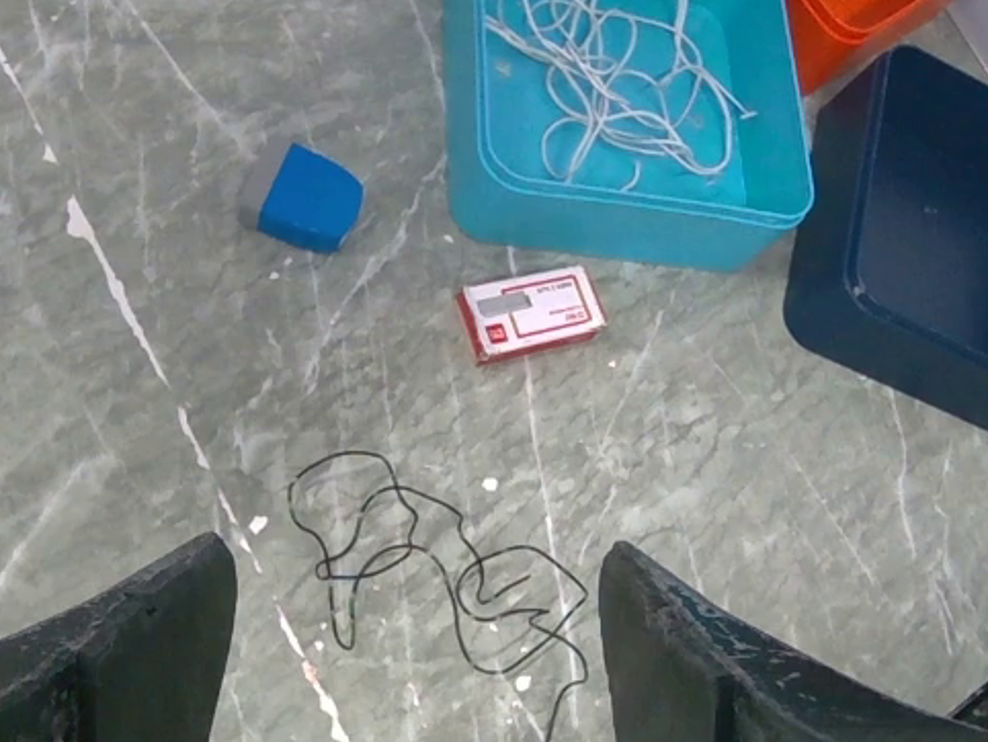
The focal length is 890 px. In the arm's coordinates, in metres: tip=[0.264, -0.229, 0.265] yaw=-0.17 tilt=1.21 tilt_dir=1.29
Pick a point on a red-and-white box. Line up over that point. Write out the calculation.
Red-and-white box: pixel (533, 310)
Going straight down, the gripper lands at: (268, 659)
Gap right in the image ~ 0.117 m
Gap up in the image ~ 0.173 m
Image right, in the arm's axes = (cos(yaw), sin(yaw)) = (cos(-0.17), sin(-0.17)) = (0.986, -0.169)
Image up, in the arm's axes = (-sin(yaw), cos(yaw)) = (0.169, 0.986)
Move = gap right * image right + gap up * image up = 0.117 * (0.986, -0.169) + 0.173 * (0.169, 0.986) = (0.145, 0.151) m
New position = tip + move = (0.264, -0.229) + (0.145, 0.151) = (0.409, -0.078) m
Length of the move = sqrt(0.145**2 + 0.151**2) = 0.209 m
Lined up before the move (within 0.02 m)? 0.209 >= 0.02, so no
